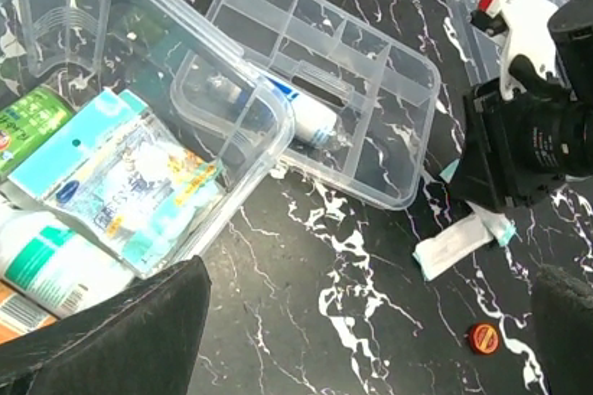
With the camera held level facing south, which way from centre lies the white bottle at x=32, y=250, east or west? east
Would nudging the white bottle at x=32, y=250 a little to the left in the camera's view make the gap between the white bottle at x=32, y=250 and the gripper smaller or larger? larger
